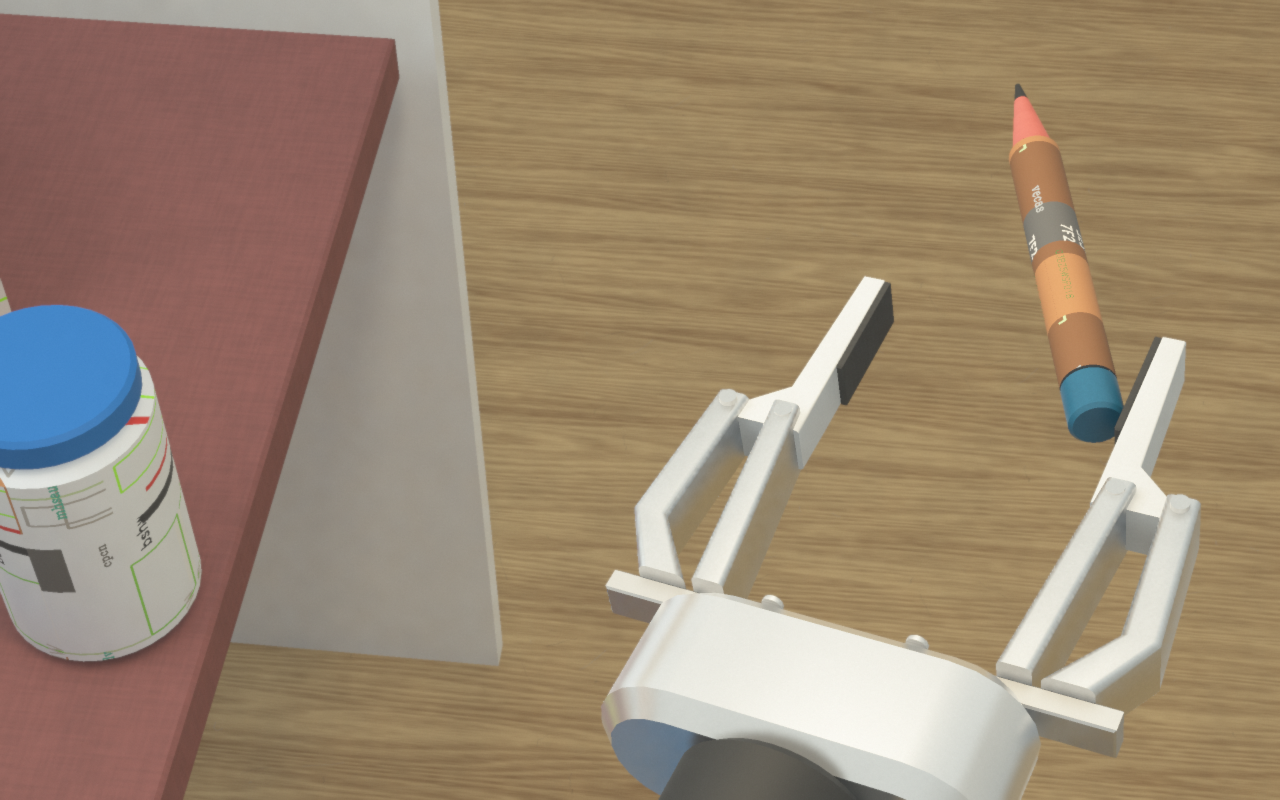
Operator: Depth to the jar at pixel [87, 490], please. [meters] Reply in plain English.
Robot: I'd say 0.77 metres.
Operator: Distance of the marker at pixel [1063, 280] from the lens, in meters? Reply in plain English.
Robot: I'd estimate 0.54 metres.
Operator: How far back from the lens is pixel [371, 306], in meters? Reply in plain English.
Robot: Around 1.34 metres.
